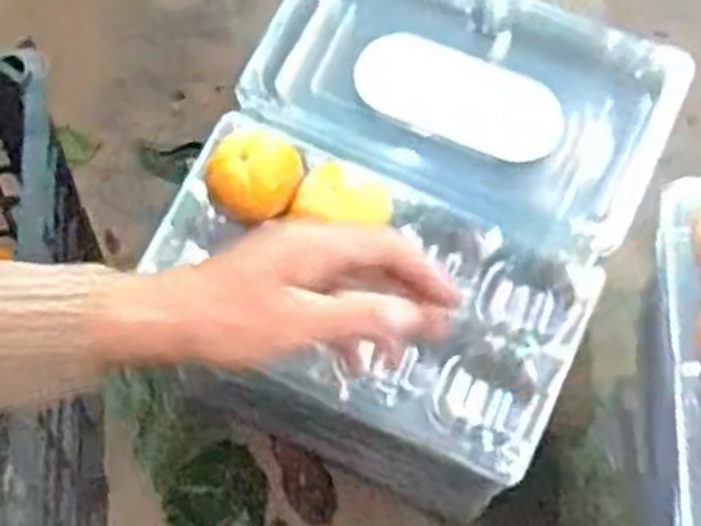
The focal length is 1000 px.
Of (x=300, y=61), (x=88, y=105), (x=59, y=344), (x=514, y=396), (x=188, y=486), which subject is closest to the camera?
(x=59, y=344)

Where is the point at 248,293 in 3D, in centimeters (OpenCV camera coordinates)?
(-4.3, 1.3, 42.0)

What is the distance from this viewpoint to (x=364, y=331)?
1.420ft

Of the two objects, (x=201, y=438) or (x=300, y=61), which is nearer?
(x=300, y=61)

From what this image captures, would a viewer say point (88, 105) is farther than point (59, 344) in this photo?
Yes

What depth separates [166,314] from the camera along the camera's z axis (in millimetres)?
416

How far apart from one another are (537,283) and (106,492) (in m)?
0.399

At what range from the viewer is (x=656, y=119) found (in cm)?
65.2

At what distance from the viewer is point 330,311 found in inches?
16.58

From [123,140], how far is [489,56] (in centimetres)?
44.3

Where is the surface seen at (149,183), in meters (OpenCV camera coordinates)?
(-0.203, -0.080, 1.000)

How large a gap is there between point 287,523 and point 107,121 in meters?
0.452

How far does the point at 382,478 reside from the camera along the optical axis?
808 mm

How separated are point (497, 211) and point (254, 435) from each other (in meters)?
0.299

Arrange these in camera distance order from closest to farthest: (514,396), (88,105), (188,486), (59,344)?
(59,344), (514,396), (188,486), (88,105)

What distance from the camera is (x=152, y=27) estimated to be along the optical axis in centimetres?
110.0

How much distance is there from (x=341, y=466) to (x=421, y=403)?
0.746ft

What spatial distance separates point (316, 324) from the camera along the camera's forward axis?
1.381ft

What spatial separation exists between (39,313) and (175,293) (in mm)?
57

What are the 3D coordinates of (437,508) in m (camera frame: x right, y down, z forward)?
(0.068, 0.194, 0.805)

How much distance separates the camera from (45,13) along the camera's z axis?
109.4 centimetres

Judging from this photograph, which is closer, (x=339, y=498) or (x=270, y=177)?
(x=270, y=177)

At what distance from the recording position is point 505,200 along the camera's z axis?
0.652 meters
